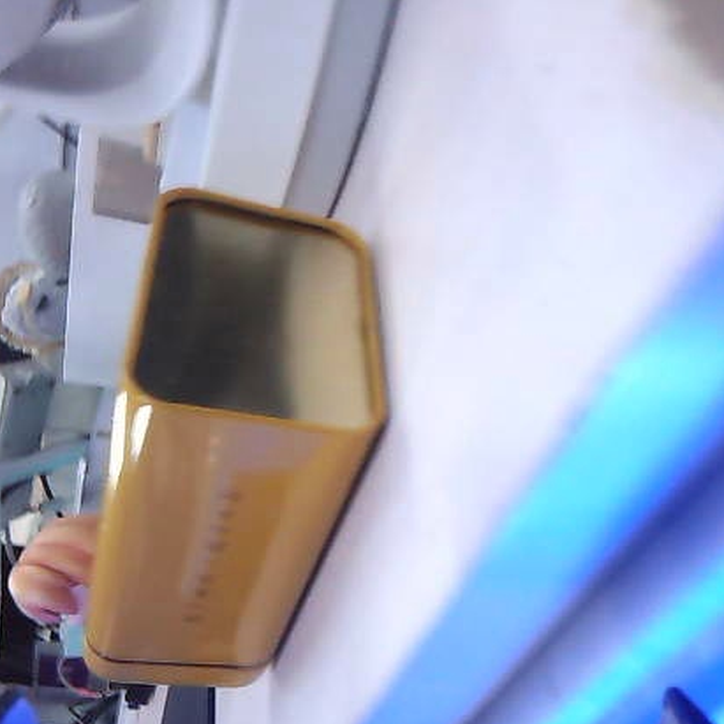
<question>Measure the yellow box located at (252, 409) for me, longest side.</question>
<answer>15.2 cm.</answer>
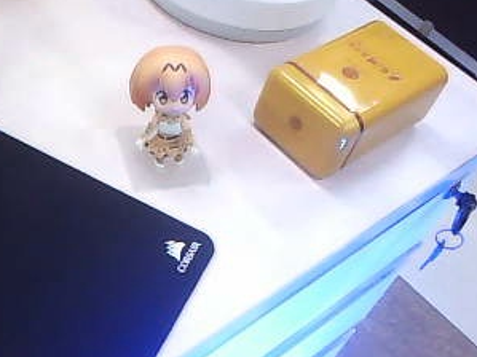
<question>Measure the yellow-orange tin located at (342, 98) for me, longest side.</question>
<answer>14.8 cm.</answer>
